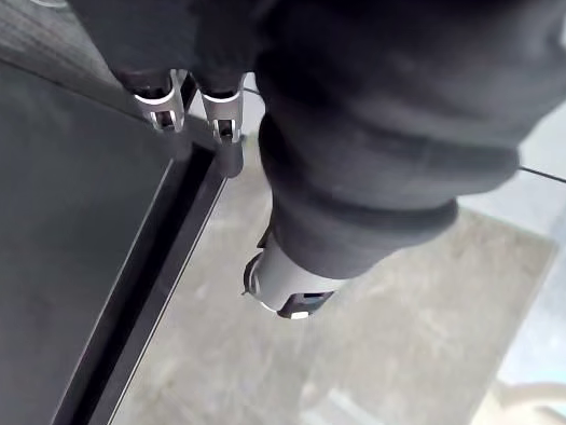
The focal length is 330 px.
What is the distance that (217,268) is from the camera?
15.5cm

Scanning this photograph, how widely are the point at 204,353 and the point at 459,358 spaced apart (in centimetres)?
10.5

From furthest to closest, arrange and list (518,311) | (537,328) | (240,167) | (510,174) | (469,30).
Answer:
1. (537,328)
2. (240,167)
3. (518,311)
4. (510,174)
5. (469,30)

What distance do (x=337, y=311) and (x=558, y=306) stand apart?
517 millimetres

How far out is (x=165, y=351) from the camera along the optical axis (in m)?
0.160

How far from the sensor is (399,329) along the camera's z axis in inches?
4.66

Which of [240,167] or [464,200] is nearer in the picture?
[240,167]

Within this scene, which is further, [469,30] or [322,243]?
[322,243]

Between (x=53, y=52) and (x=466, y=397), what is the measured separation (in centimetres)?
76.9

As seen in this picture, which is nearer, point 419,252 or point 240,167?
point 419,252

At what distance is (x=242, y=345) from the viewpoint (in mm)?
144

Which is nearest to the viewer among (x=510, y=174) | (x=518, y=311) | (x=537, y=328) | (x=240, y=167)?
(x=510, y=174)

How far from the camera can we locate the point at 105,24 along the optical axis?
0.064 m

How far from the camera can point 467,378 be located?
0.356 ft

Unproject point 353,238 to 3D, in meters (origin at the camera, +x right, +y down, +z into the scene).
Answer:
(0.015, 0.006, 0.071)

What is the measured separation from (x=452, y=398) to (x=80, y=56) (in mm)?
779

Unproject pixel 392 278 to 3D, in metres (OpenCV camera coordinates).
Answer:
(0.040, 0.025, 0.122)

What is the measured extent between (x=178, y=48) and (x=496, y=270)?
11.5 cm

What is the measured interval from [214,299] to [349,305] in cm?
6.5

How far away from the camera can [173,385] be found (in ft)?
0.508

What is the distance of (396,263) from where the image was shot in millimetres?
121

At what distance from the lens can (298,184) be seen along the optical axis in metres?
0.069

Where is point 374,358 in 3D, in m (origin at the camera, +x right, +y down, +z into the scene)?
(0.033, 0.053, 0.120)
